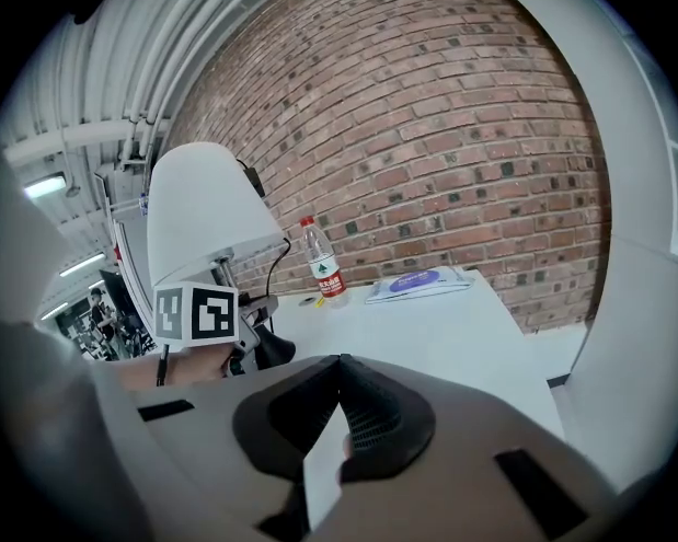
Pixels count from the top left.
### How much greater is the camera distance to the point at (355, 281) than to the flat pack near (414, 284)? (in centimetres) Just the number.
33.1

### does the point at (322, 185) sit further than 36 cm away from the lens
yes

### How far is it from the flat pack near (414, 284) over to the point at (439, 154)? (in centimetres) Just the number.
38.8

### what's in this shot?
A fisheye gripper view of a white table against a brick wall, with a red-capped bottle, a flat pack with a purple label, and a white lampshade-like object beside a hand-held device with black and white square markers.

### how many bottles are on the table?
just one

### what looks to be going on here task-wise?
Someone seems to be using hand-held grippers at a table, with a white piece held in the near one, but the exact goal isn't clear.

